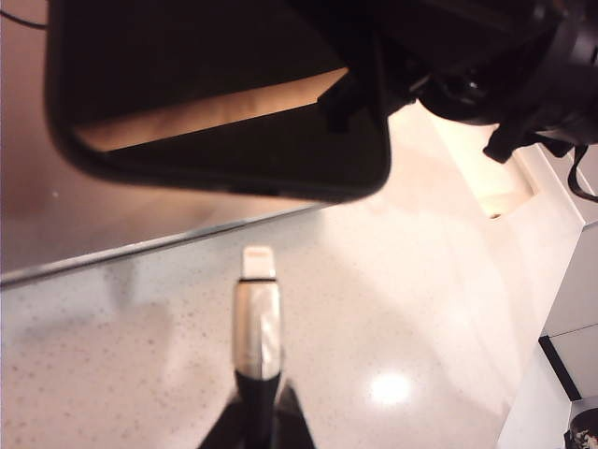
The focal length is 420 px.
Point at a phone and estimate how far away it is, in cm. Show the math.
Location: (225, 104)
Edges: (46, 92), (383, 103)
Size in the image = √((383 - 46)² + (103 - 92)²) = 337 px
Actual size ≈ 8.2 cm
Depth = focal length · actual size / size in the image = 420 · 8.2 / 337 = 10.2 cm
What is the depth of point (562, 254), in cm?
74.4
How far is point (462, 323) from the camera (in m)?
0.349
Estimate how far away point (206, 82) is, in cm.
9.4
